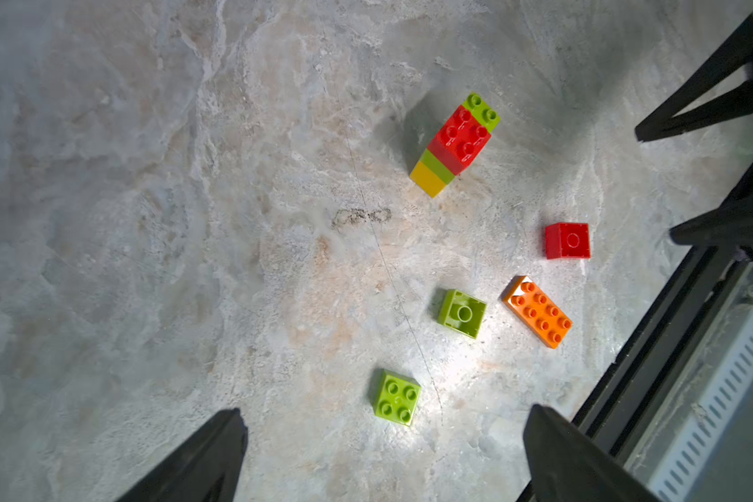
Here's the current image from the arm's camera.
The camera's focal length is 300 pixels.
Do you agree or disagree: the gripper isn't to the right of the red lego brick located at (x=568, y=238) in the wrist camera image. agree
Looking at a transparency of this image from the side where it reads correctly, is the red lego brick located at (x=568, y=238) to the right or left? right
